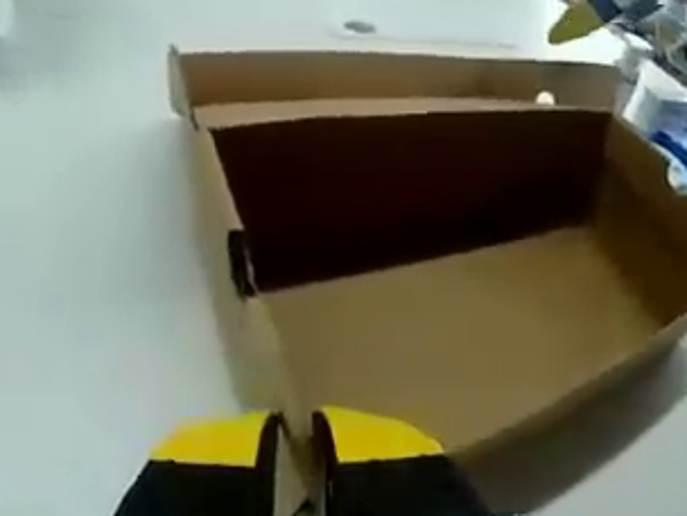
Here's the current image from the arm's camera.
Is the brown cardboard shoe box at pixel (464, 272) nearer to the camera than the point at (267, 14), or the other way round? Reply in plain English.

The brown cardboard shoe box at pixel (464, 272), it seems.

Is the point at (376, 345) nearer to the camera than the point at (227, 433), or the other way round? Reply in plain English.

The point at (227, 433), it seems.

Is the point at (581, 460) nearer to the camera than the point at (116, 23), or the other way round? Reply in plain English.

The point at (581, 460), it seems.

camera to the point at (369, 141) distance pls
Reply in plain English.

Estimated at 23.4 centimetres.

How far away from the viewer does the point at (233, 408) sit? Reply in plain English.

Looks like 20.5 centimetres.

